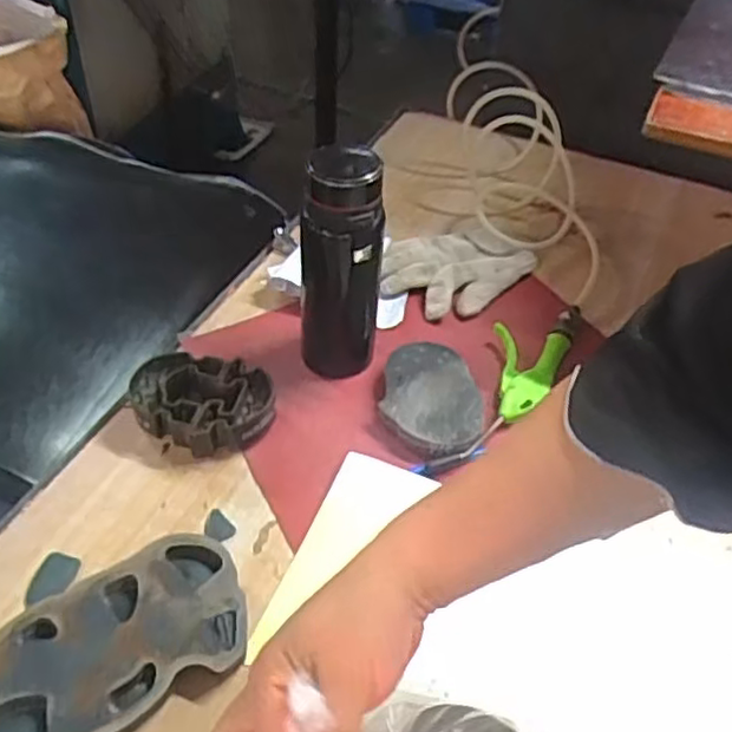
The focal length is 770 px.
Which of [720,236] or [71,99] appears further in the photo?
[71,99]

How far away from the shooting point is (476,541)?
1.238ft

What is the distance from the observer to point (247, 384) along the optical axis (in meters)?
0.71

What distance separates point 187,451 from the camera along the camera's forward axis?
699 millimetres

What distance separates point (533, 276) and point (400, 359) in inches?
9.06

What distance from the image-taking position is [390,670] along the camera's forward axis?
0.35 meters

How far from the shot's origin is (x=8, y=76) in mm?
1509

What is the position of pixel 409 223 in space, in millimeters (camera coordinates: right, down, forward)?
(55, -180, 975)

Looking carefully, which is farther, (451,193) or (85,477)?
(451,193)

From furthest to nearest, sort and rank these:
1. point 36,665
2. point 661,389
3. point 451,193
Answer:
point 451,193
point 36,665
point 661,389

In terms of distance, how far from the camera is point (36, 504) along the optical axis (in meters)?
0.66

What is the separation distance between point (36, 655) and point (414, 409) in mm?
365

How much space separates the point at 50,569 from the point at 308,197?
363 mm

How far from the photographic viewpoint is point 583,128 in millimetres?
1088

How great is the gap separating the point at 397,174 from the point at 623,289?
0.35 metres

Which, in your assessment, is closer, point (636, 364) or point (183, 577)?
point (636, 364)

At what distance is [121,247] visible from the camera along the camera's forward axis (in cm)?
113.2

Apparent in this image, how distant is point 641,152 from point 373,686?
37.51 inches

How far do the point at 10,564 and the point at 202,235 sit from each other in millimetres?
674

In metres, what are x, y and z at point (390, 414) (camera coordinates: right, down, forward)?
(0.023, 0.045, 0.716)

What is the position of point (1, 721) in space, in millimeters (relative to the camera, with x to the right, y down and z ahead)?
(-242, 237, 519)

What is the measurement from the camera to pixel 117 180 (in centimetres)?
120.1

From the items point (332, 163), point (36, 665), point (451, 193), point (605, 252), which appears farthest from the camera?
point (451, 193)
